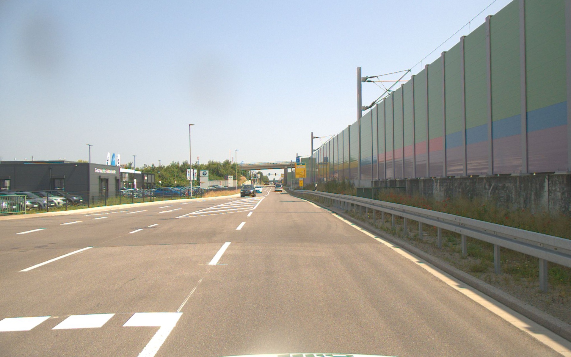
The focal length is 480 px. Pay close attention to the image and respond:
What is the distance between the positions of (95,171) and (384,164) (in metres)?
33.8

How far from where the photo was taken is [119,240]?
12.6 m

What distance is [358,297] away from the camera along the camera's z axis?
618cm

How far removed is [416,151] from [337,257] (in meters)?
14.5

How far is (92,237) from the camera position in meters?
13.5

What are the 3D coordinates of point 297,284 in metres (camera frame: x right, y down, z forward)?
(0.10, 1.48, 6.88)

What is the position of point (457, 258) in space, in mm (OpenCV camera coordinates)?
(3079, 1449, 8817)

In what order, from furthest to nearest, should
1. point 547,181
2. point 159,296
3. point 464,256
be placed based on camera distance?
point 547,181, point 464,256, point 159,296

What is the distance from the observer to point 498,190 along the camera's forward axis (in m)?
13.6

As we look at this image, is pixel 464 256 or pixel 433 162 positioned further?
pixel 433 162

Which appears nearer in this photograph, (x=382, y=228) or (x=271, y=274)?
(x=271, y=274)

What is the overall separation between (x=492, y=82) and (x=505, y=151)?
7.10 ft

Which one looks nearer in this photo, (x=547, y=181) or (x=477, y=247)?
(x=477, y=247)

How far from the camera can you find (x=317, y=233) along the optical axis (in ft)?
44.2

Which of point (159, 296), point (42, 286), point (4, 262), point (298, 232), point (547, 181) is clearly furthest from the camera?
point (298, 232)

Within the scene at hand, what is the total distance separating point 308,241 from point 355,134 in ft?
93.0

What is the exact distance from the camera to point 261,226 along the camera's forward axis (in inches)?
619

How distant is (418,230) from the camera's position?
46.3 feet

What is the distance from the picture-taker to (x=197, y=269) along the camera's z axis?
8.00 meters

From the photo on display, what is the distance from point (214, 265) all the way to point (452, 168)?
1211cm

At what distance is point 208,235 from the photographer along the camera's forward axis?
13.2 metres

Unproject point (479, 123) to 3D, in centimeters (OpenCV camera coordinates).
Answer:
(612, -159, 1556)

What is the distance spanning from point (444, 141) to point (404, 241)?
27.4 ft
